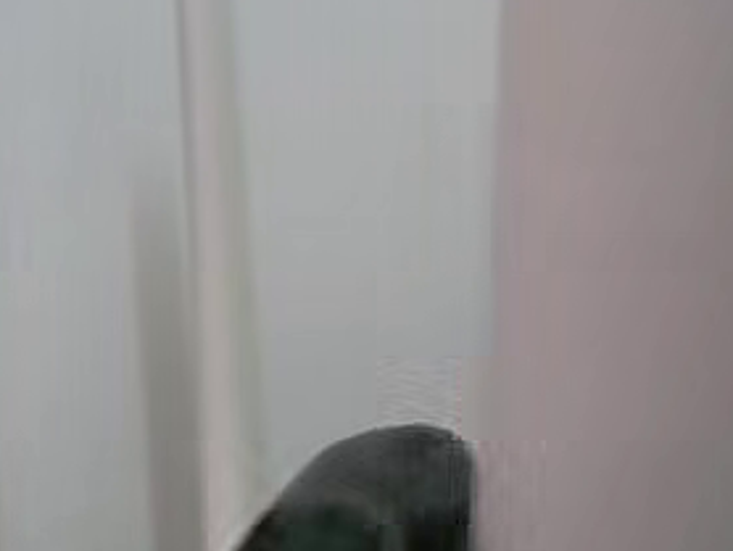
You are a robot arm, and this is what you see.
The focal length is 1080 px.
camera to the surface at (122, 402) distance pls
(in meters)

Around 0.591 meters

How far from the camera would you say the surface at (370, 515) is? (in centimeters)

Around 7.2 centimeters

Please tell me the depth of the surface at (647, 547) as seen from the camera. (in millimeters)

Around 65 millimeters

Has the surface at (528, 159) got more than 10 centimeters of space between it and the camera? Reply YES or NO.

NO

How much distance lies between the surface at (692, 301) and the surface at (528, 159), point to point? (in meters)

Around 0.014 meters

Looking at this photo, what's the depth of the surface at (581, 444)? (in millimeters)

Around 66 millimeters

